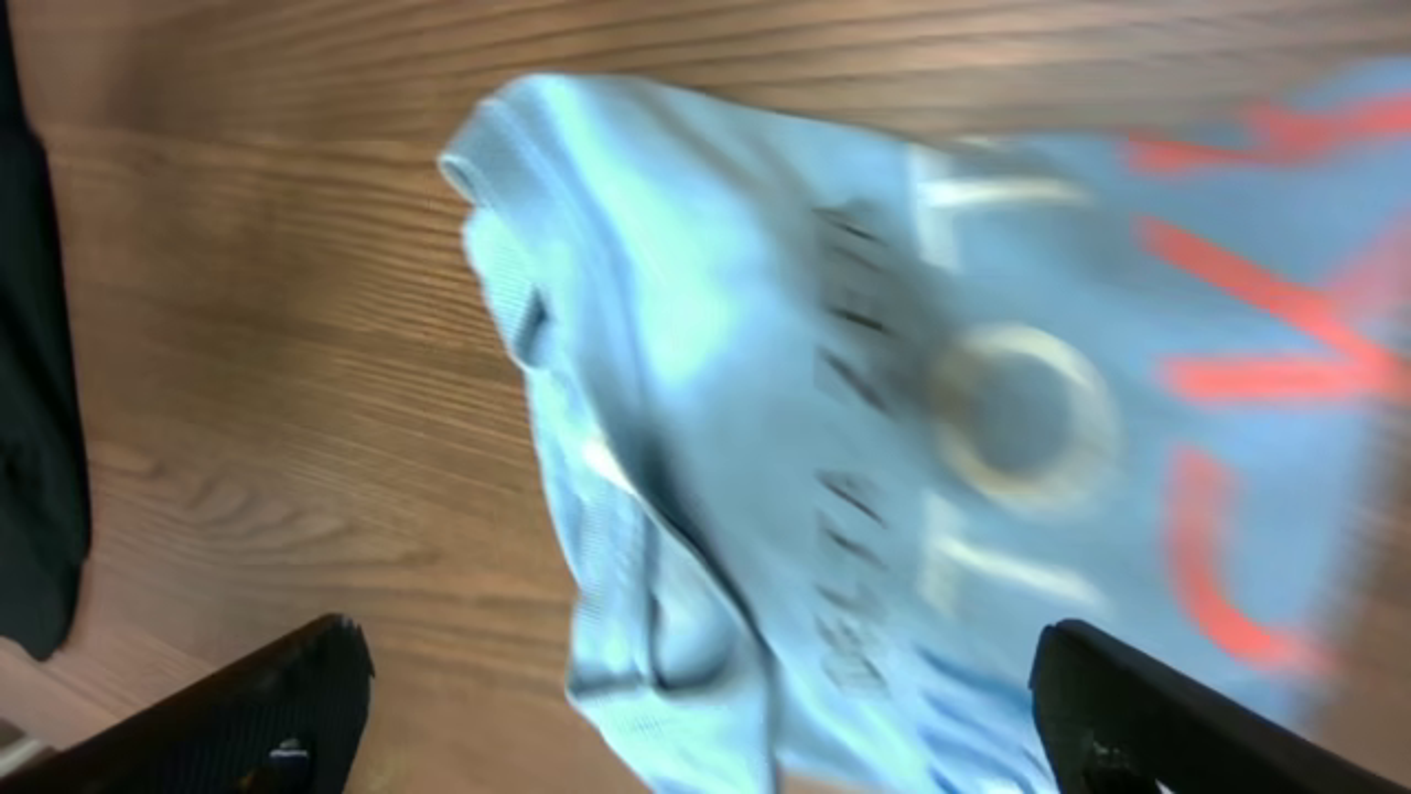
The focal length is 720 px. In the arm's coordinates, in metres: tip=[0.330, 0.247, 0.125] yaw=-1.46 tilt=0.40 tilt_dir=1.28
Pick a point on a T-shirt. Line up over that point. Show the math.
T-shirt: pixel (962, 384)
Going straight down, the gripper lands at: (860, 403)
Gap right in the image ≈ 0.027 m
Gap up in the image ≈ 0.007 m
Image right, in the arm's axes = (cos(yaw), sin(yaw)) = (cos(-1.46), sin(-1.46)) = (0.111, -0.994)
Image up, in the arm's axes = (-sin(yaw), cos(yaw)) = (0.994, 0.111)
Move = gap right · image right + gap up · image up = 0.027 · (0.111, -0.994) + 0.007 · (0.994, 0.111) = (0.010, -0.026) m
Target = tip + move = (0.330, 0.247) + (0.010, -0.026) = (0.340, 0.221) m
Length of the move = √(0.010² + (-0.026)²) = 0.028 m
Already lined up (within 0.02 m)? 0.028 ≥ 0.02, so no
